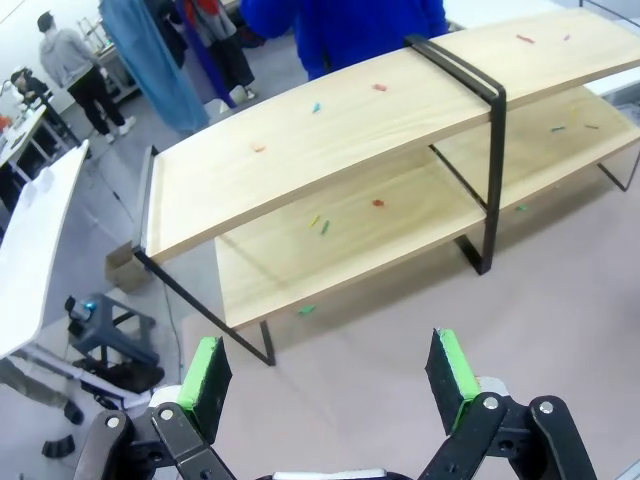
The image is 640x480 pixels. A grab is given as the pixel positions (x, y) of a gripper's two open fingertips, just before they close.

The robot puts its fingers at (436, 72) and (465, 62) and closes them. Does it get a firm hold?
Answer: Yes

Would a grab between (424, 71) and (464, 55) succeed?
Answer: Yes

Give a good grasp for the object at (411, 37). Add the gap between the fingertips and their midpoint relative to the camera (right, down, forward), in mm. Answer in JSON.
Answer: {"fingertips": [[431, 75], [474, 63]], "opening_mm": 62, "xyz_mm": [159, -214, 383]}

